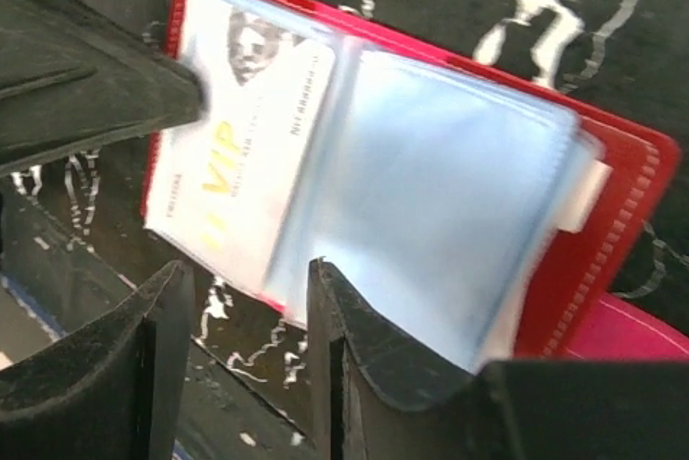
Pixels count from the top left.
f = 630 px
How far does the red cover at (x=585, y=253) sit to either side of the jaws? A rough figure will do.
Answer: Right 8 cm.
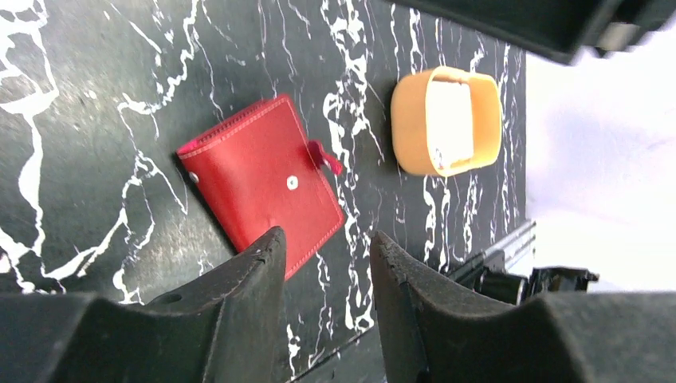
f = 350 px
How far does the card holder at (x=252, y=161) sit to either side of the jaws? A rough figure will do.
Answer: Left 4 cm.
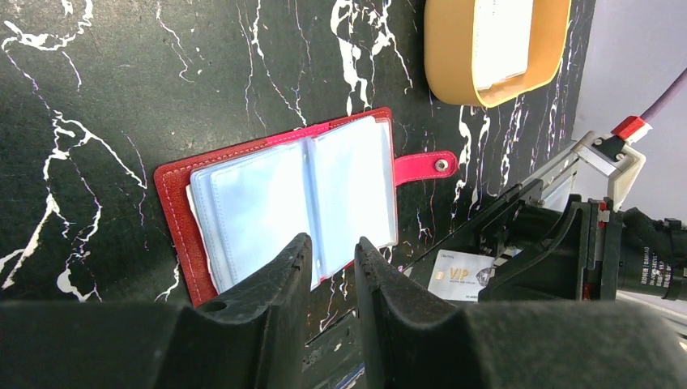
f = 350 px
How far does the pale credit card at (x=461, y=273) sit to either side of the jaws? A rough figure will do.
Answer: Right 14 cm.
